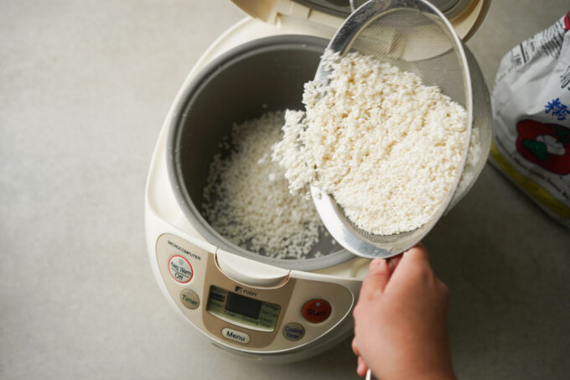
The distance from the camera to the rice cooker control panel at (248, 302) is 554 millimeters.
From the lens, the inner pot rim at (179, 128) is about 573 millimeters away.
The depth of the digital display screen at (242, 309) is 562 millimeters.
As the crow flies, the inner pot rim at (179, 128) to the digital display screen at (242, 309) is 186 millimeters.
Pixel (211, 187) lies at roughly 696 millimeters from the camera.
